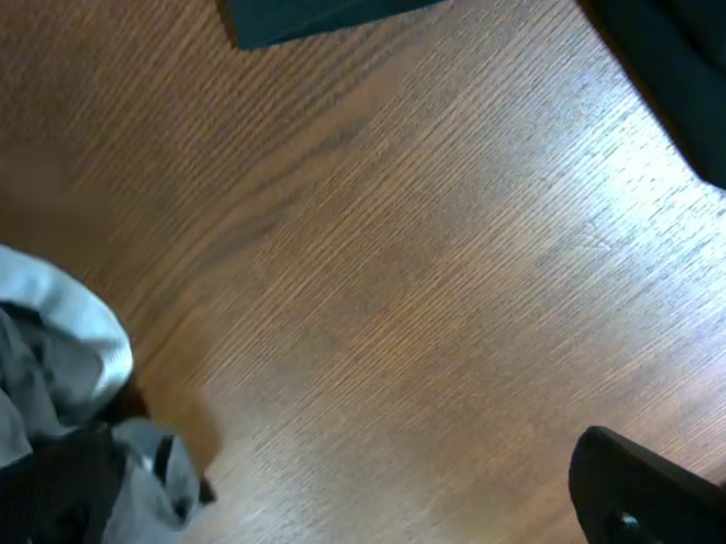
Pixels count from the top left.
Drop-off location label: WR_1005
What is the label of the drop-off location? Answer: The drop-off location label is WR_1005.
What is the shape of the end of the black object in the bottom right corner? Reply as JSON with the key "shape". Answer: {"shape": "rounded"}
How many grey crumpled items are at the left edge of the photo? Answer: There is one grey crumpled item at the left edge.
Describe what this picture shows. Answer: A brown wood-grain surface with a bright reflection on the right is seen from above, with dark items along the top, a crumpled grey item at the left and a black object at the bottom right.
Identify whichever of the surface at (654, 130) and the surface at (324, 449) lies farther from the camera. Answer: surface at (324, 449)
